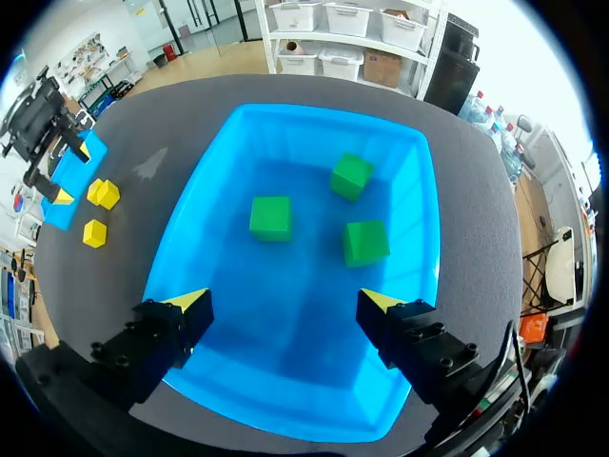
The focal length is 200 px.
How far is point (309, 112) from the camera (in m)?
0.148
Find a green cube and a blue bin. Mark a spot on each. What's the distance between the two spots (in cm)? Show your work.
Green cube: at (271, 214), depth ≈ 15.4 cm
Blue bin: at (284, 362), depth ≈ 13.8 cm
Difference across the image ≈ 12.2 cm
Depth difference = 15.4 − 13.8 = 1.6 cm
Straight-line distance = √(difference across the image² + depth difference²) = √(12.2² + 1.6²) = 12.3 cm
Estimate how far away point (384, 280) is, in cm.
15.5
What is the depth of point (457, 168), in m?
0.198
